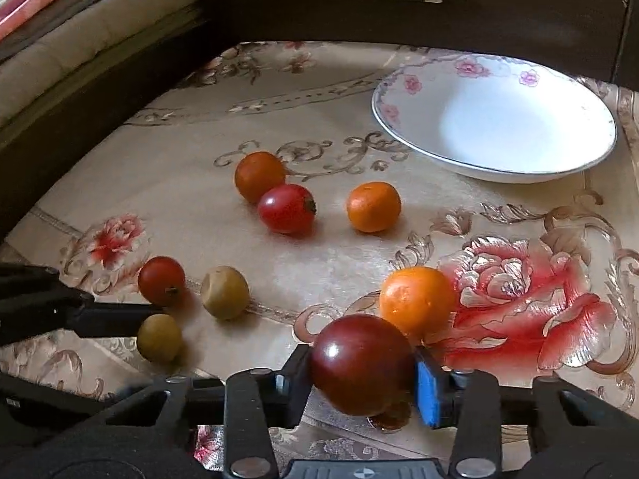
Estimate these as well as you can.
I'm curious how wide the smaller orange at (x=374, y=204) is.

1.2 inches

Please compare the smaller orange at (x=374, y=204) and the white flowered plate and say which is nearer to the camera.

the smaller orange

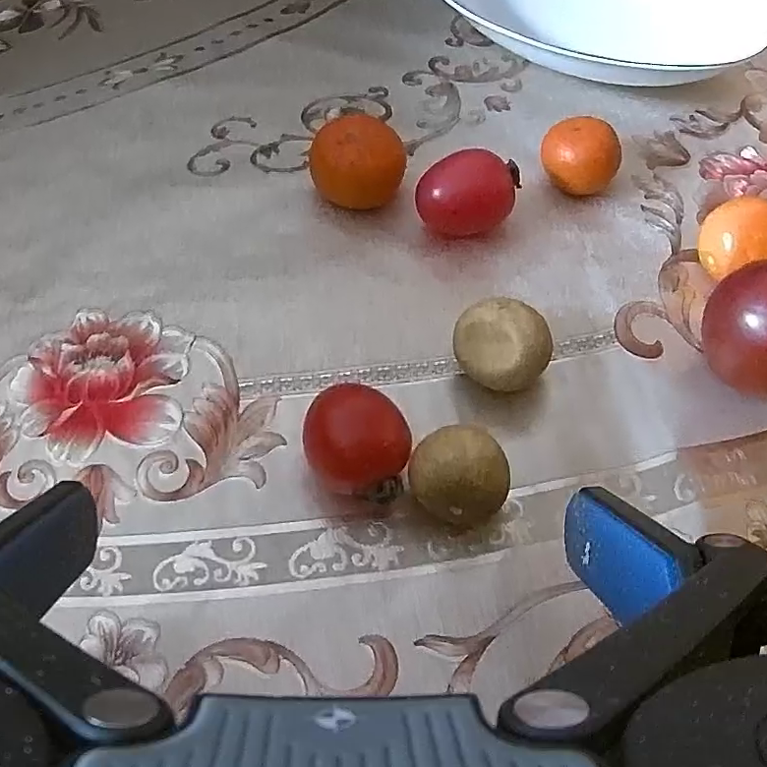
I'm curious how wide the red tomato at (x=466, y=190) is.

1.3 inches

